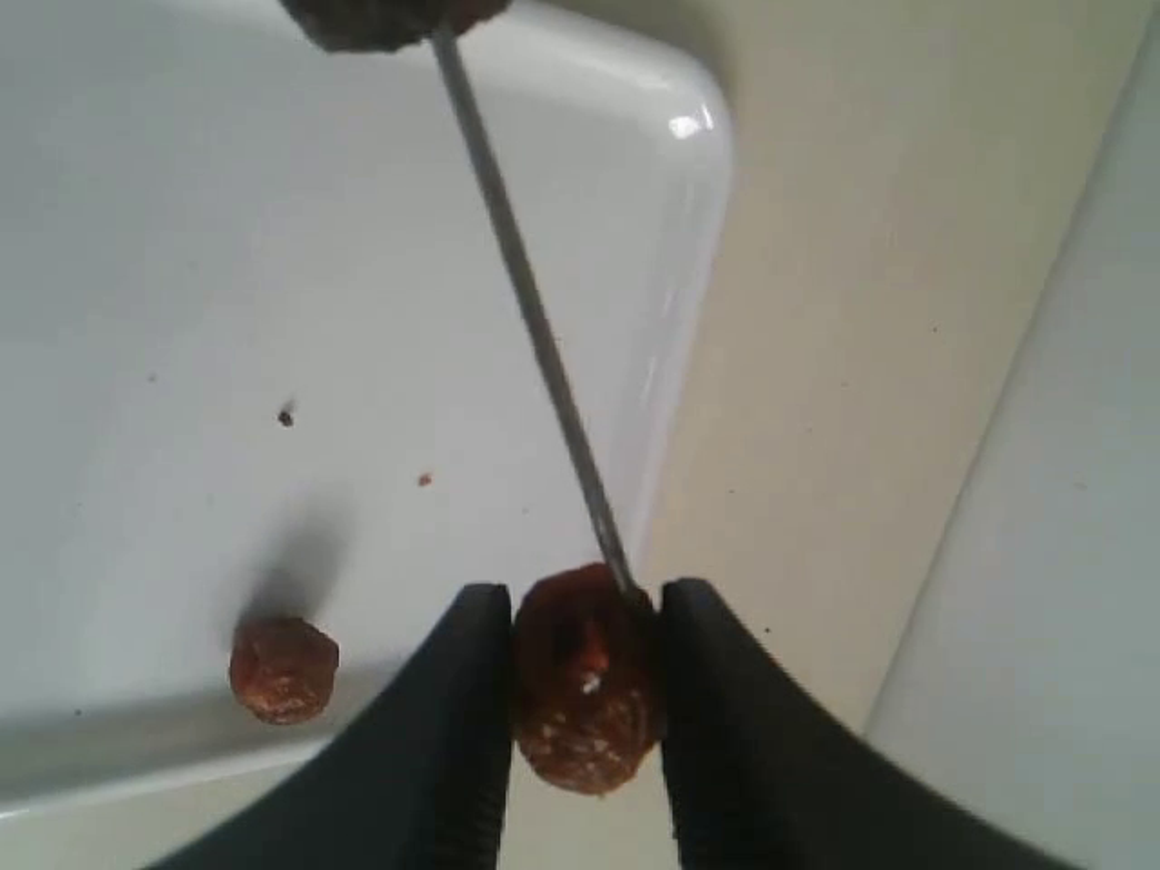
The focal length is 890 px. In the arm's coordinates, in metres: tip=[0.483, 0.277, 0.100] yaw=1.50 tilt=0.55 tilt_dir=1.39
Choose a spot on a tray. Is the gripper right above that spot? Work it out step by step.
Tray: at (247, 236)
Where the gripper would land: (588, 649)
Gap right in the picture ≈ -0.013 m
Gap up in the picture ≈ 0.032 m
Picture right, in the arm's axes = (cos(yaw), sin(yaw)) = (cos(1.50), sin(1.50)) = (0.071, 0.997)
Picture up, in the arm's axes = (-sin(yaw), cos(yaw)) = (-0.997, 0.071)
Move = gap right × picture right + gap up × picture up = -0.013 × (0.071, 0.997) + 0.032 × (-0.997, 0.071) = (-0.033, -0.011) m
Target = tip + move = (0.483, 0.277) + (-0.033, -0.011) = (0.450, 0.266) m
Distance to move = √((-0.033)² + (-0.011)²) = 0.035 m
Lined up (within 0.02 m)? 0.035 ≥ 0.02, so no
